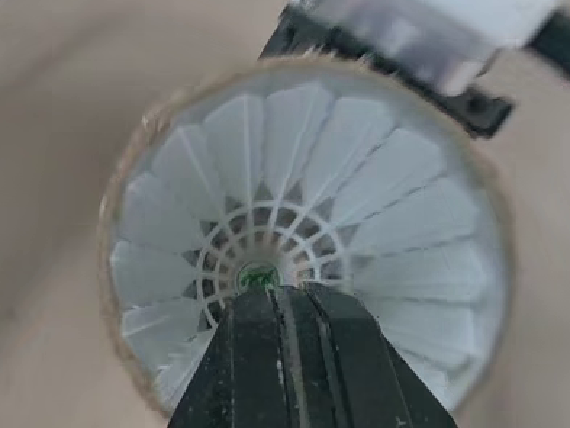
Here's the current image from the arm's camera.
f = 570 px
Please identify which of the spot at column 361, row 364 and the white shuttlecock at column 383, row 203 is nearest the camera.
The spot at column 361, row 364
